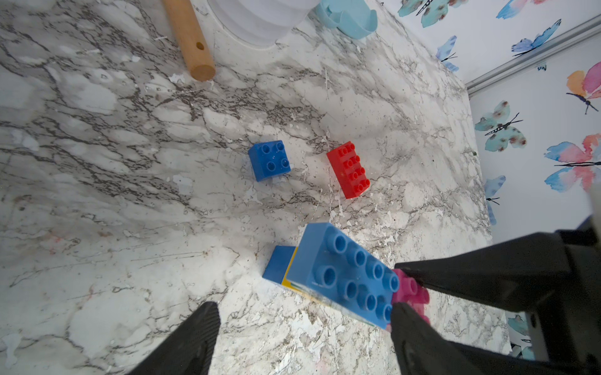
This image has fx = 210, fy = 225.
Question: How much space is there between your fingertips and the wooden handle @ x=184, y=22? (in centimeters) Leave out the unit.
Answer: 22.4

